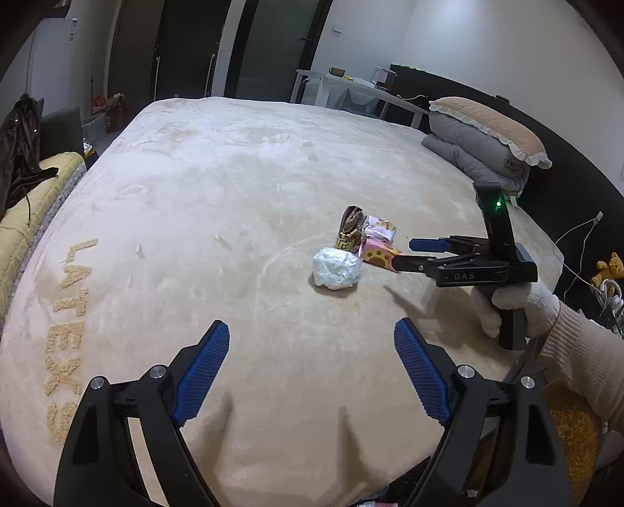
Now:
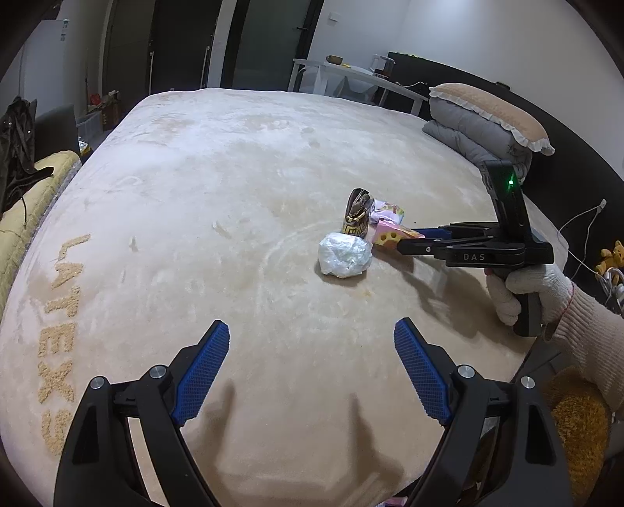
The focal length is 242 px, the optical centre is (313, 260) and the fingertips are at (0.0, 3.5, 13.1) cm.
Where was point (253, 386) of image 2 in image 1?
[248, 388]
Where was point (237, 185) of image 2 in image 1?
[237, 198]
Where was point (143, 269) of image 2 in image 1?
[148, 275]
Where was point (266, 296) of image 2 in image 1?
[262, 305]
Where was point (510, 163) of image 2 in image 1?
[501, 182]
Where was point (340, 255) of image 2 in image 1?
[332, 268]
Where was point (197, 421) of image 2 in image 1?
[197, 423]
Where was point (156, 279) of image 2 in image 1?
[161, 285]
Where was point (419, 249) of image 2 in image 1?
[413, 267]
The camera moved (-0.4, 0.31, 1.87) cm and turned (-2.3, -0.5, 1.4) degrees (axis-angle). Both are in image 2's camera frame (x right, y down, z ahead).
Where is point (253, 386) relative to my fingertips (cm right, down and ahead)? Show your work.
Match in image 1: (248, 388)
Lens distortion: too large to triangulate
Depth by eye ≈ 15.0 cm
Right of the camera ≈ -4.2 cm
Down from the camera ≈ 8.9 cm
From the fingertips = (right, down, depth) − fingertips = (-4.2, 8.9, 15.0) − (0.0, 3.5, 13.1) = (-4.2, 5.4, 1.9) cm
Would the fingertips close on that exact spot? no
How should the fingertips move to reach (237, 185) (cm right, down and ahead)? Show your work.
Match in image 1: (237, 198)
Lens distortion: small
Corrected for the turn = (237, 198) rotated by (2.3, 0.5, -1.4) degrees = (237, 190)
Shift in y = 190 − 185 = 5 px, too small to triangulate
Depth by eye ≈ 32.1 cm
Right of the camera ≈ -10.9 cm
Down from the camera ≈ -10.8 cm
From the fingertips = (right, down, depth) − fingertips = (-10.9, -10.8, 32.1) − (0.0, 3.5, 13.1) = (-10.9, -14.3, 19.0) cm
Would the fingertips close on that exact spot? no
